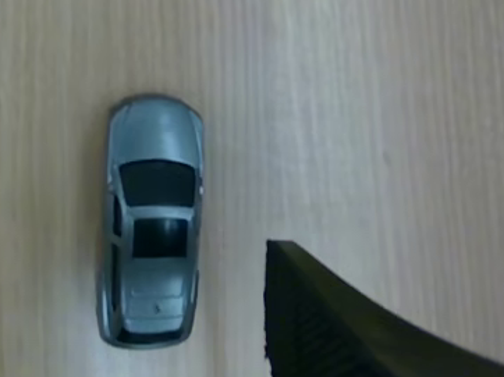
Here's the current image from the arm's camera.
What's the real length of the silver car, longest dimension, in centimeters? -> 6.4 centimeters
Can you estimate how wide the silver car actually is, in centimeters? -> 2.4 centimeters
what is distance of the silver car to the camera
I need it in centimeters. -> 13.4 centimeters
